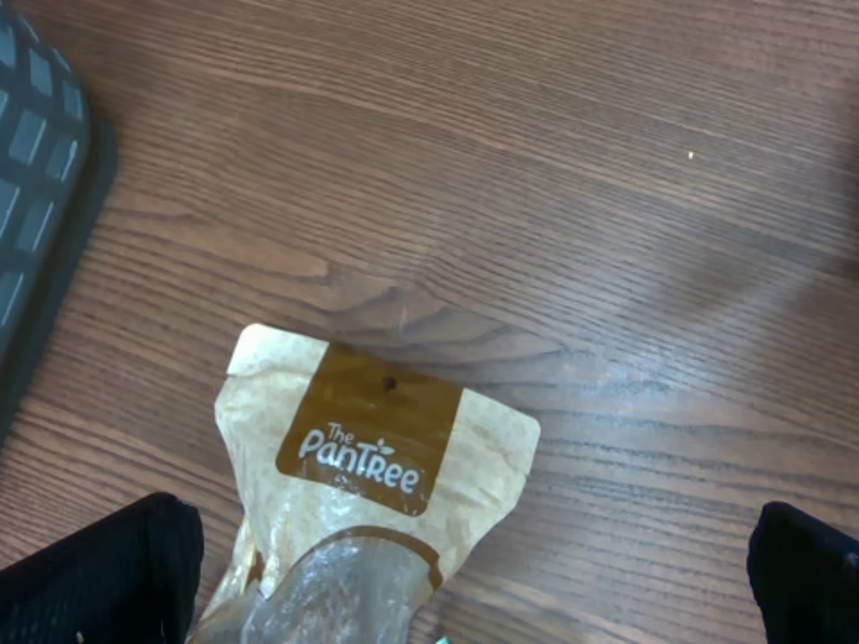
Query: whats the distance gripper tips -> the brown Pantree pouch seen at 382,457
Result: 16.3 cm.
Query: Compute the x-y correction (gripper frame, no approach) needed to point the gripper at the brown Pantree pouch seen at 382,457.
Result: Left 3.7 cm, then down 9.1 cm.
